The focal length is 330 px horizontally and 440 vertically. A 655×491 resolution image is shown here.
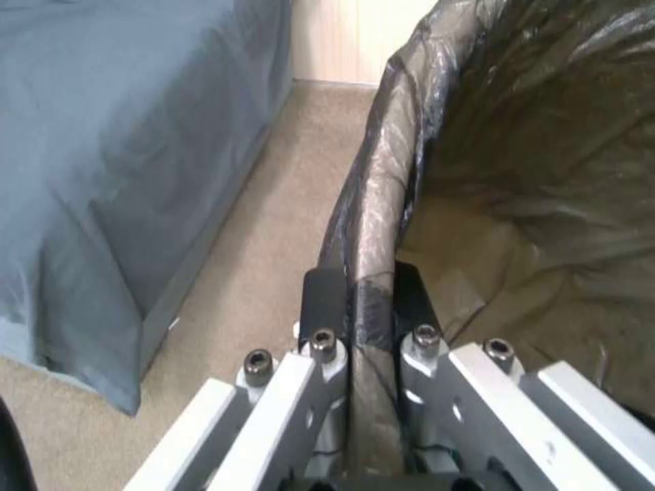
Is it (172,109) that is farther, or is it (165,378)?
(165,378)

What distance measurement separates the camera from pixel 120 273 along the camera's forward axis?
0.39 meters

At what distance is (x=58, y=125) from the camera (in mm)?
377

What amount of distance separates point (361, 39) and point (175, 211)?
639 millimetres

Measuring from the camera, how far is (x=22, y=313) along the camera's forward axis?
33.1 centimetres

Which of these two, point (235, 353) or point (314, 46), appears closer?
point (235, 353)

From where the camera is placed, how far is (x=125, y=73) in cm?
43.5

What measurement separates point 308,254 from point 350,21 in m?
0.51

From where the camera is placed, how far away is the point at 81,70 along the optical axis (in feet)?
1.47

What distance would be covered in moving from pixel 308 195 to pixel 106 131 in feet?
1.37

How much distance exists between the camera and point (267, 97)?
0.68 metres

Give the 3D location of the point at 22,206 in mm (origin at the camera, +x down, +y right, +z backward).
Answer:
(-31, -290, -314)

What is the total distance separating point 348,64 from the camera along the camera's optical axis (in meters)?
0.93

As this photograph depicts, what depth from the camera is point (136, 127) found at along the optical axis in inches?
15.59

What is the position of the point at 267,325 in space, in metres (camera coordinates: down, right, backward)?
(0.097, -0.104, -0.574)

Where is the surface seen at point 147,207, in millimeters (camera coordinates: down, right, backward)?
(-39, -224, -413)

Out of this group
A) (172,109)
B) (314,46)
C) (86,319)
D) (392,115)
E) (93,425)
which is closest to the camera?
(392,115)

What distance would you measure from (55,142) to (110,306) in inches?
5.75

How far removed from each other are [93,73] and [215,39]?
0.572ft

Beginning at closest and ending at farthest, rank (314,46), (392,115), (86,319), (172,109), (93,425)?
(392,115) → (86,319) → (172,109) → (93,425) → (314,46)

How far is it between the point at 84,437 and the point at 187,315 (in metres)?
0.20

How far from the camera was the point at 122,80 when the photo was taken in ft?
1.40

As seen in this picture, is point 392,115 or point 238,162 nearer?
point 392,115
